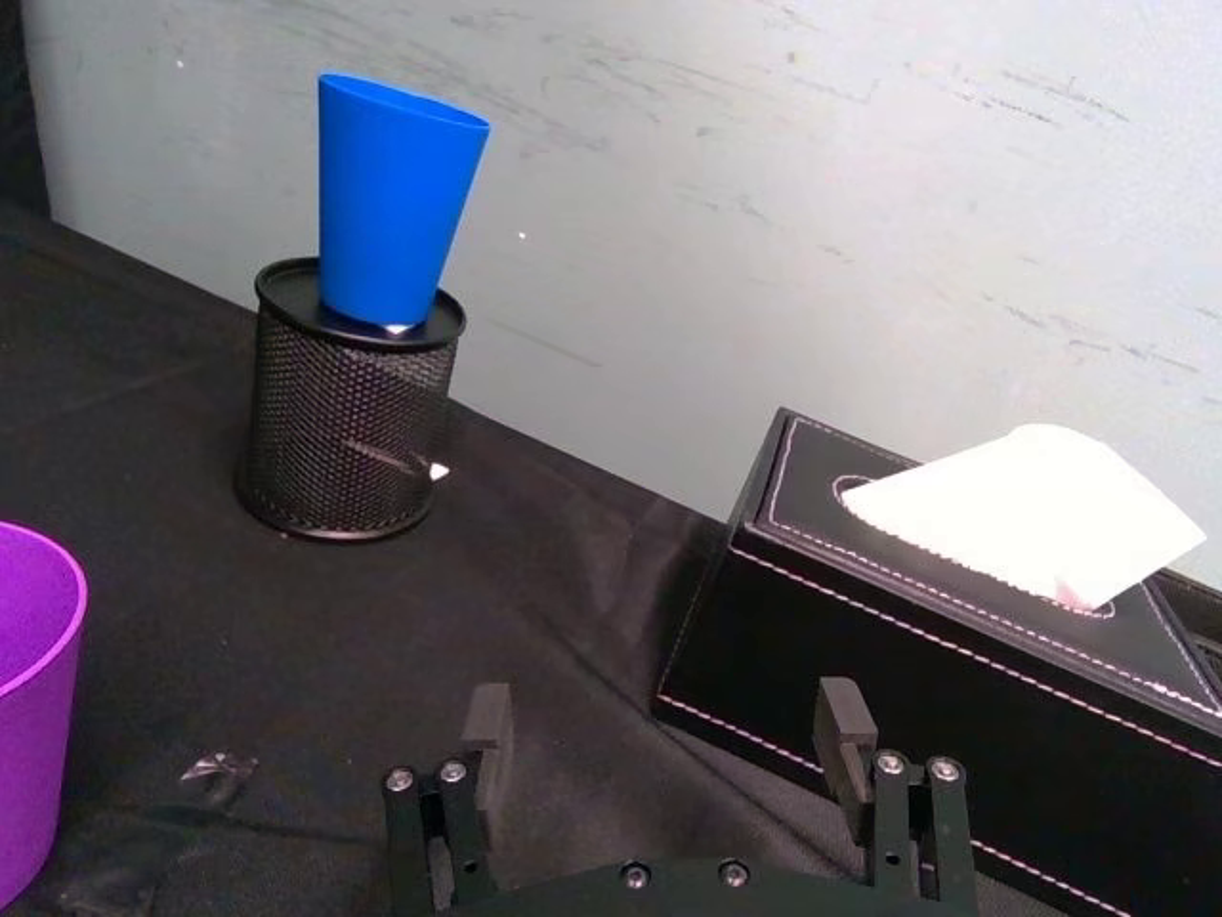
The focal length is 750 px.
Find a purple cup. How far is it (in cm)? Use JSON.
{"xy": [41, 574], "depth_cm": 17.3}
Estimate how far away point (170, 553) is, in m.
0.289
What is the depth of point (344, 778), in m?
0.233
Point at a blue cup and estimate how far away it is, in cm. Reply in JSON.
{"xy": [401, 151], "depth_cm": 25.8}
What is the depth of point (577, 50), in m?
0.615
